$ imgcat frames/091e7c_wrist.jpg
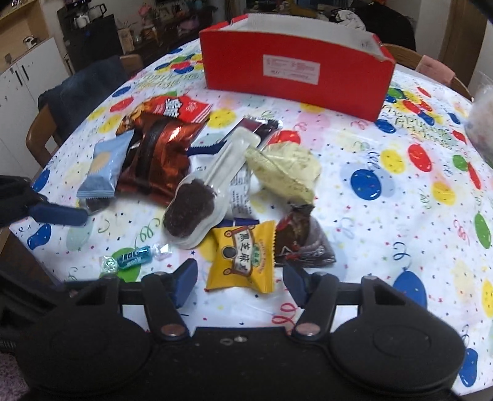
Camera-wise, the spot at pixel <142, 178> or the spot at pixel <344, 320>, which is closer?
the spot at pixel <344, 320>
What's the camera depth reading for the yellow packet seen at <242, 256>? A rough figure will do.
6in
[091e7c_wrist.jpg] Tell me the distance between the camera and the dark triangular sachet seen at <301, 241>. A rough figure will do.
6in
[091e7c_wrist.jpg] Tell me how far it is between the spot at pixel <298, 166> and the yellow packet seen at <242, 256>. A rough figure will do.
3in
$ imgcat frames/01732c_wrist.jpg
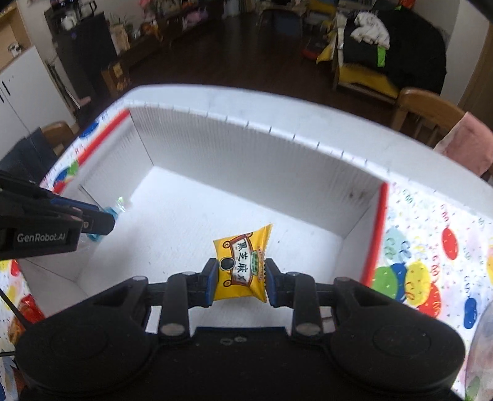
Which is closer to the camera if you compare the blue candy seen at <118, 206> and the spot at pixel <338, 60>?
the blue candy seen at <118, 206>
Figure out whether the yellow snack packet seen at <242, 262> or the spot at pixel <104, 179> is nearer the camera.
the yellow snack packet seen at <242, 262>
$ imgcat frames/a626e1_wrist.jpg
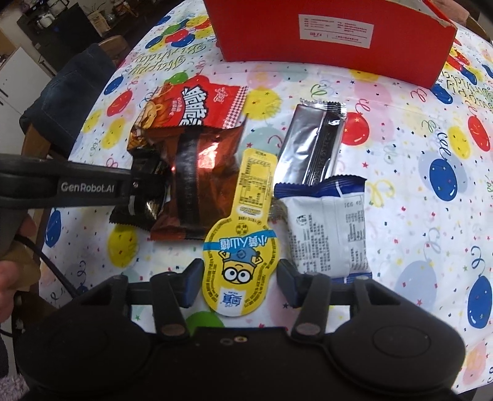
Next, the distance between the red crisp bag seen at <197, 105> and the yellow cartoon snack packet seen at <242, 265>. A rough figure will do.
6in
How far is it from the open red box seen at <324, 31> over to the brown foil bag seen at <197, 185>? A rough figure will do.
8in
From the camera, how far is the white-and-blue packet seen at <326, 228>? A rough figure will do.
6in
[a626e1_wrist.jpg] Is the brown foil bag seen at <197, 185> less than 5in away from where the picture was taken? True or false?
false
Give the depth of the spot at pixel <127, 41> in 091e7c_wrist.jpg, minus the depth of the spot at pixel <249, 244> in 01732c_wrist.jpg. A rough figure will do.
65in
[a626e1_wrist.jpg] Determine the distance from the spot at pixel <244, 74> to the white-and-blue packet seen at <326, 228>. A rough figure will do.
8in
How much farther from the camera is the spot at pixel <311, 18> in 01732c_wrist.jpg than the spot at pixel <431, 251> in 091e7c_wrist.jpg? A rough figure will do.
95in
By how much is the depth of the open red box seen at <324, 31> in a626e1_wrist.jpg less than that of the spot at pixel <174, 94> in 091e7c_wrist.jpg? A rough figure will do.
7in
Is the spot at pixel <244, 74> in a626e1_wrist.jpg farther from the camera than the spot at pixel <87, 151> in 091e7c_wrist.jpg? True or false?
false
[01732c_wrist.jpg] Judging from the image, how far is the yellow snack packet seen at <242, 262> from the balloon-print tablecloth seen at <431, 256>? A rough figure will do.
10in
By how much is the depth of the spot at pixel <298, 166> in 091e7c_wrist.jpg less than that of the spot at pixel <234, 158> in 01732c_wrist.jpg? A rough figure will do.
2in
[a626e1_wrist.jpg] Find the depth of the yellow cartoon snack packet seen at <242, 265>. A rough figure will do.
6in
